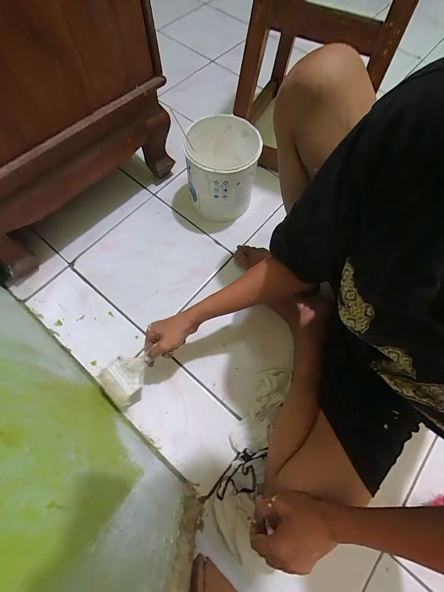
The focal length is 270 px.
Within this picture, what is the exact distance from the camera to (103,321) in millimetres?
641

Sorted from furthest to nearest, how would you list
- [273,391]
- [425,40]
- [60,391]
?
[425,40] > [273,391] > [60,391]

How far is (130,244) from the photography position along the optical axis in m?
0.71

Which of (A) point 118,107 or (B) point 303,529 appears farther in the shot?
(A) point 118,107

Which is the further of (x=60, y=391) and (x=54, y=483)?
(x=60, y=391)

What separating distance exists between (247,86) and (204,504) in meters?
0.95

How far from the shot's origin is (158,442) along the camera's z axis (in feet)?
1.81

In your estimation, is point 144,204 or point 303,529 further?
point 144,204

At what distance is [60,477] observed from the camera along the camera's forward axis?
25.6cm

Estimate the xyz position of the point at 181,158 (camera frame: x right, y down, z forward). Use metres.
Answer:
(-0.119, -0.402, 0.788)

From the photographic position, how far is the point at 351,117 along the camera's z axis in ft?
1.17

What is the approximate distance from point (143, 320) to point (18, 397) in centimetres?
34.3

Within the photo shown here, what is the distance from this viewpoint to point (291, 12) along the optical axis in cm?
68.8

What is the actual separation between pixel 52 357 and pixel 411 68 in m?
1.63

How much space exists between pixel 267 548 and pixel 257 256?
21.98 inches

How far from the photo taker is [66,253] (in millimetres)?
702

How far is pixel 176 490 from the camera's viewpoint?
0.47 m

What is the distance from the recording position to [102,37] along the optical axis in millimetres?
447

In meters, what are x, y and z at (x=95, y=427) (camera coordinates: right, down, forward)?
(-0.201, 0.207, 0.426)

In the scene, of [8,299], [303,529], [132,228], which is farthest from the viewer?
[132,228]

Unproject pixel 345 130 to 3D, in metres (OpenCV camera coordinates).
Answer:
(0.169, -0.226, 0.368)

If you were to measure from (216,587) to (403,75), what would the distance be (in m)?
1.68

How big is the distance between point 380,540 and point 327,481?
8.8cm
